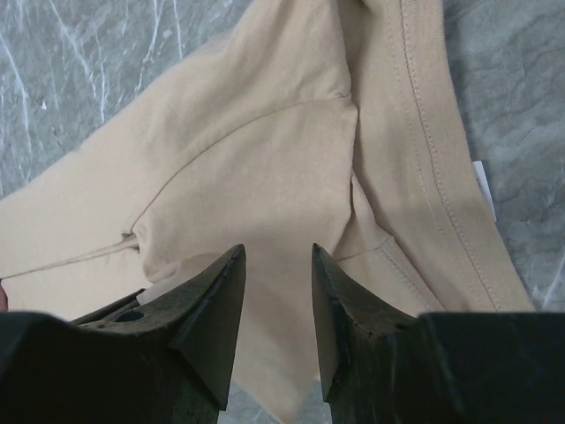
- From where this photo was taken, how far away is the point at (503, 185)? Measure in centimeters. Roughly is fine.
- 16 cm
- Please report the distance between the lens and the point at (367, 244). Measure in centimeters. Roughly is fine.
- 20 cm
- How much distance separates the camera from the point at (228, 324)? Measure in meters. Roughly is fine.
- 0.11 m
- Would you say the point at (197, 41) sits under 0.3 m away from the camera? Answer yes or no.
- Yes
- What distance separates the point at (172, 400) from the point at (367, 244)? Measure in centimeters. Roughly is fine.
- 15 cm
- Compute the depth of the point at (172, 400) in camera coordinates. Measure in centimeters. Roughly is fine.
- 7 cm
